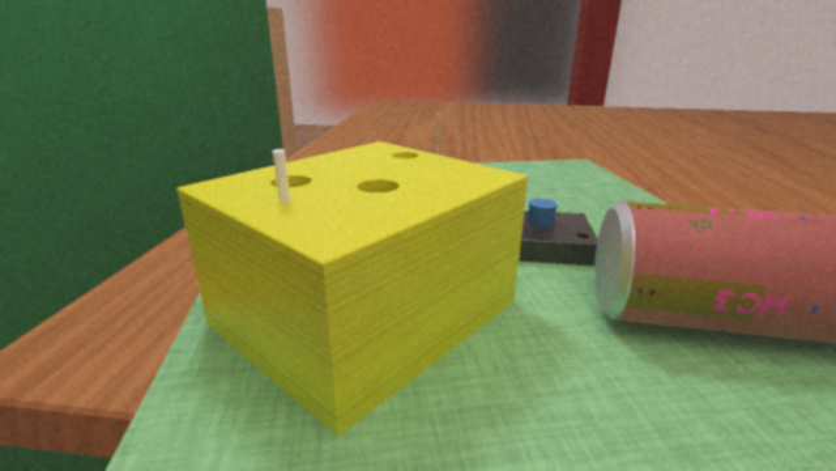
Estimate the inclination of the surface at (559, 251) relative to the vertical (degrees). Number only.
0
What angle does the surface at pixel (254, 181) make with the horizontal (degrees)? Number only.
0
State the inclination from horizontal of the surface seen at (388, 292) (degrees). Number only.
90
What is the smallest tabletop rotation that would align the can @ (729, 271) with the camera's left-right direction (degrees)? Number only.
10
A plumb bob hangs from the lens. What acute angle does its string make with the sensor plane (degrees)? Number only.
25
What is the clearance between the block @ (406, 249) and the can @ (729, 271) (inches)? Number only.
2
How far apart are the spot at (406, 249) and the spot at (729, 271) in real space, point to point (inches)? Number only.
6
